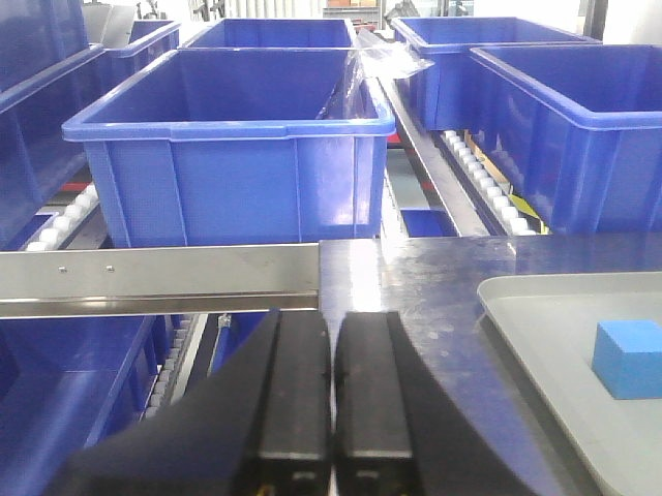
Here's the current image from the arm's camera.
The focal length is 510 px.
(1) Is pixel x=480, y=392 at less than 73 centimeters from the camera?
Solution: yes
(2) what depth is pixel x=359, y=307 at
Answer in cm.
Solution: Pixel x=359, y=307 sits 43.8 centimeters from the camera.
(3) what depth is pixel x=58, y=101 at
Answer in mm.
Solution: Pixel x=58, y=101 has a depth from the camera of 774 millimeters.
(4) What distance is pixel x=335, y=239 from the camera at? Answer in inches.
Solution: From the lens, pixel x=335, y=239 is about 24.0 inches away.
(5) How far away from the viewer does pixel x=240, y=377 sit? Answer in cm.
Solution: Measured from the camera, pixel x=240, y=377 is 8.9 centimeters away.
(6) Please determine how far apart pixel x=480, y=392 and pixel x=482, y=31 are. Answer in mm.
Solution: Measured in 3D, the distance from pixel x=480, y=392 to pixel x=482, y=31 is 1246 millimeters.
